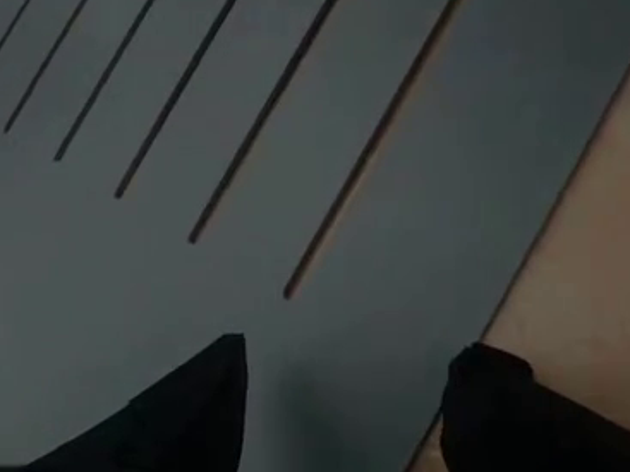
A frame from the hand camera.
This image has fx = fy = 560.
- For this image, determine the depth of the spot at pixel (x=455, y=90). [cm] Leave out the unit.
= 12.4
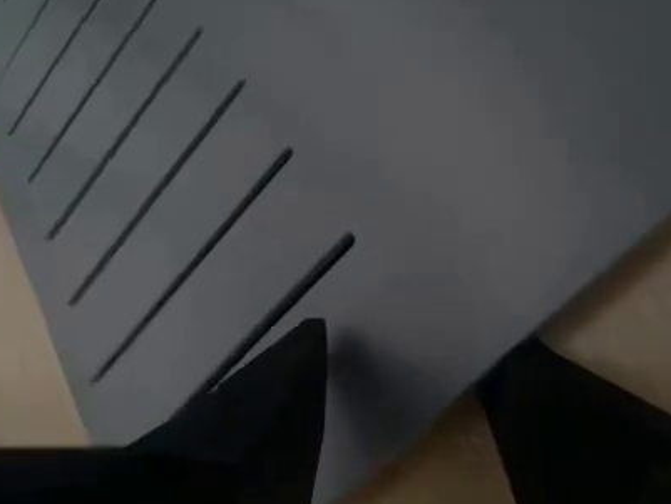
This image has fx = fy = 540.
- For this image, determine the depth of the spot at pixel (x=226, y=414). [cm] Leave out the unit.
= 6.9
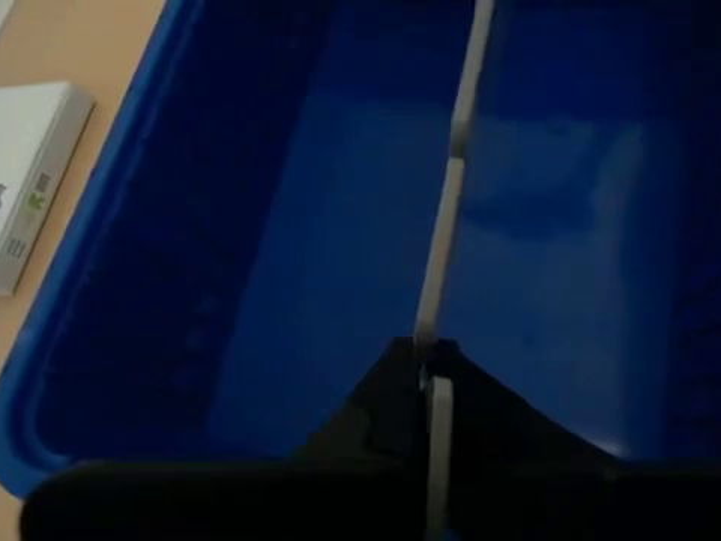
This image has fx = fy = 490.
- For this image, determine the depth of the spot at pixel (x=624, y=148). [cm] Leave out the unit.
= 42.8
